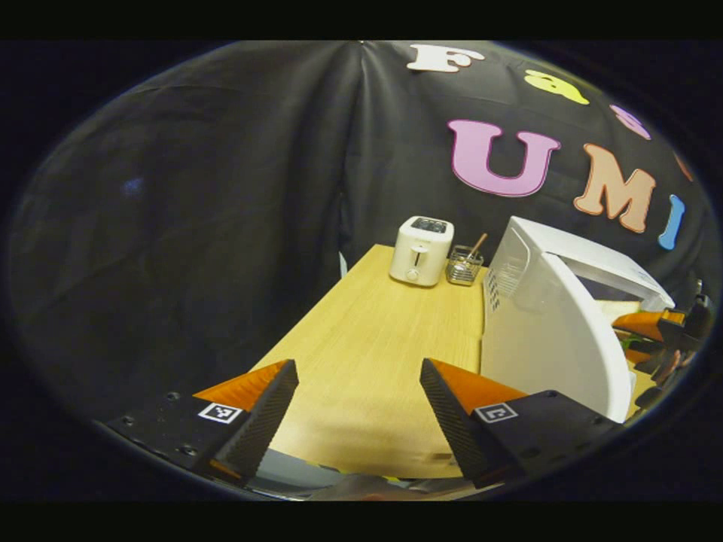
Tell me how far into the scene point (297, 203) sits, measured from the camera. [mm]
approximately 589 mm
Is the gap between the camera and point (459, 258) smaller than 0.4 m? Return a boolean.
false
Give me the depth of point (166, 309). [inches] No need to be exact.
approximately 13 in
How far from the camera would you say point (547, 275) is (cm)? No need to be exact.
approximately 24 cm
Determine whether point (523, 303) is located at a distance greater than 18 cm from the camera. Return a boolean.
true
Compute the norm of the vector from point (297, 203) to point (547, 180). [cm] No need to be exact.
approximately 70 cm
